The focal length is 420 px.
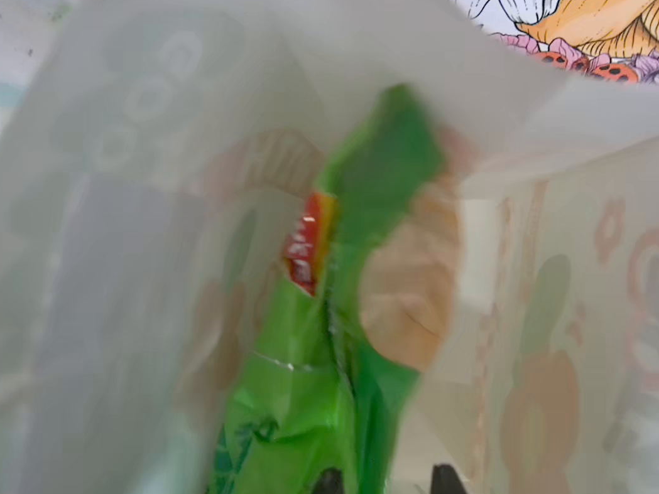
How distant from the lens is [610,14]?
1.231ft

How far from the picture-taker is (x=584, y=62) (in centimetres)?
44.0

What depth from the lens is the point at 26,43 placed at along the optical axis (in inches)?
11.11

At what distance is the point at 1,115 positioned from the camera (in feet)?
0.896

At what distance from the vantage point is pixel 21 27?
282 millimetres

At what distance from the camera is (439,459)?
31.2 cm

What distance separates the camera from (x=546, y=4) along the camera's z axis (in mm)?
386

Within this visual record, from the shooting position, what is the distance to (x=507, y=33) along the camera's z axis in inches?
17.05
